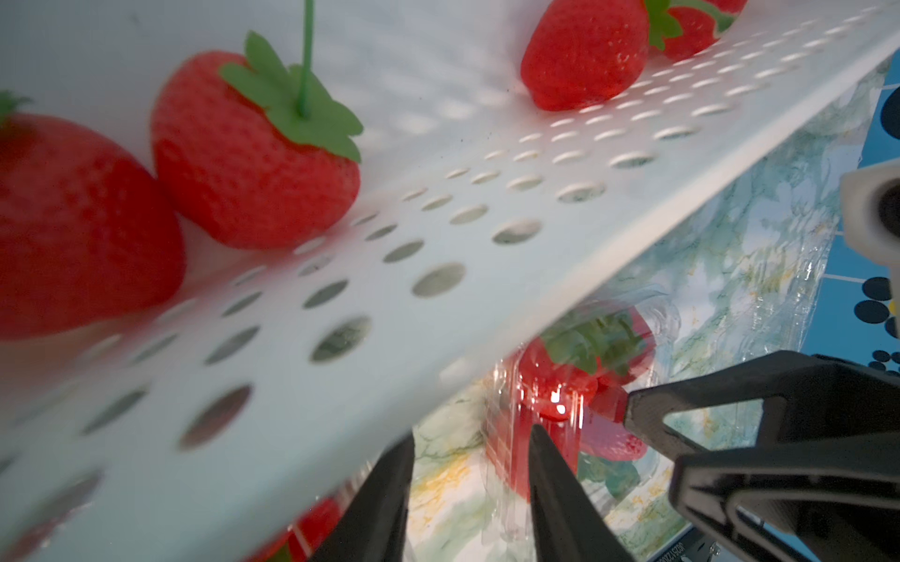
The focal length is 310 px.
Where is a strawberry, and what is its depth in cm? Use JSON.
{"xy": [586, 53], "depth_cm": 9.9}
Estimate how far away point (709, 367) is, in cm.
27.8
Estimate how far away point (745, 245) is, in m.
0.259
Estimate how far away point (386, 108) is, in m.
0.102
